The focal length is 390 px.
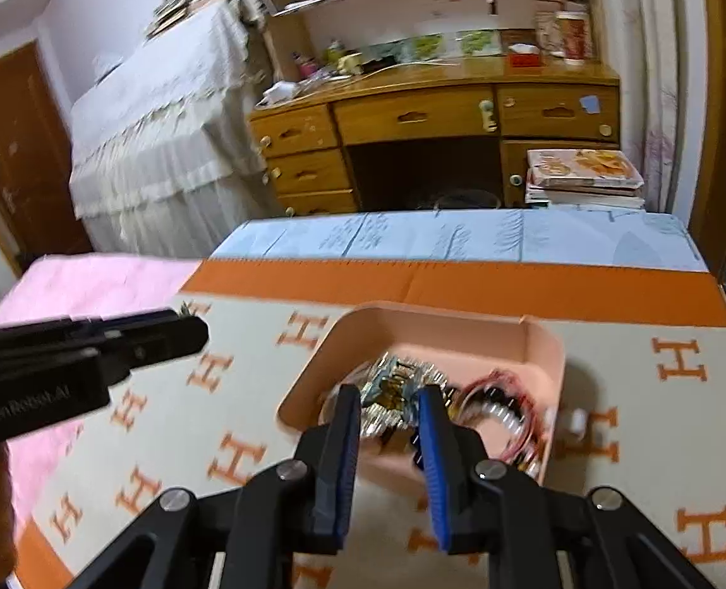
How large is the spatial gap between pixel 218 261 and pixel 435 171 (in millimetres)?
1075

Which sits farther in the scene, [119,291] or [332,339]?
[119,291]

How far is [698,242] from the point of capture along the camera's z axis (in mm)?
623

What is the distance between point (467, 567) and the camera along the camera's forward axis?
0.588 ft

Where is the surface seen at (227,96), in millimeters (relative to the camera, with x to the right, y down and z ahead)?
(-513, -730, 1236)

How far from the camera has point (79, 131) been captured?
5.632 ft

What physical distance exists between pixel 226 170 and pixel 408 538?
1.37 meters

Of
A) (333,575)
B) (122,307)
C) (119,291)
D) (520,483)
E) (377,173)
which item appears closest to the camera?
(520,483)

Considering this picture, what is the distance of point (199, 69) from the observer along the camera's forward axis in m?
1.20

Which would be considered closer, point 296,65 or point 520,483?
point 520,483

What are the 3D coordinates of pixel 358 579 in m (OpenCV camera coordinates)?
(-0.006, 0.174, 0.190)

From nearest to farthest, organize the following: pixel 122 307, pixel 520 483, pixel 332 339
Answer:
1. pixel 520 483
2. pixel 332 339
3. pixel 122 307

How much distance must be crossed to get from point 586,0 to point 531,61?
397 mm

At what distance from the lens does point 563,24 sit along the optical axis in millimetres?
808

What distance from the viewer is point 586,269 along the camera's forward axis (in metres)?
0.34

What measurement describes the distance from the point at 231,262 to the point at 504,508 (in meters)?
0.53

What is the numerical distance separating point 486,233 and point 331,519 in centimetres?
41.1

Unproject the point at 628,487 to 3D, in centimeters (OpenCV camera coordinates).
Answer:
(16.6, 12.3, 17.9)

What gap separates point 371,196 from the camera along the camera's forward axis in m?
1.34

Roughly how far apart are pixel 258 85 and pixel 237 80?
0.09 meters

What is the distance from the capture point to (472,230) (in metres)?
0.44

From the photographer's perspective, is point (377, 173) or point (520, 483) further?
point (377, 173)

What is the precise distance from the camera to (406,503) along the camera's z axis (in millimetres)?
223
